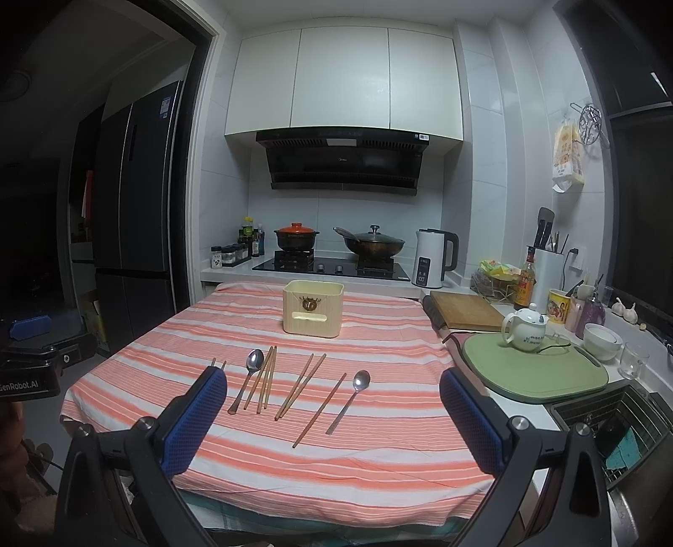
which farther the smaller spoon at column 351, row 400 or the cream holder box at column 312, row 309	The cream holder box
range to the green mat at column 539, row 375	38 centimetres
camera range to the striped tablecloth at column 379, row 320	84 centimetres
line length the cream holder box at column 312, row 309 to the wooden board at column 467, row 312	47 centimetres
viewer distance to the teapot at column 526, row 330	47 centimetres
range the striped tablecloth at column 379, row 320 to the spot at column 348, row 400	41 centimetres
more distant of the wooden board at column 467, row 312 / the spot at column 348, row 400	The wooden board at column 467, row 312
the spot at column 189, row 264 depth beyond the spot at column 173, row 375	62 centimetres
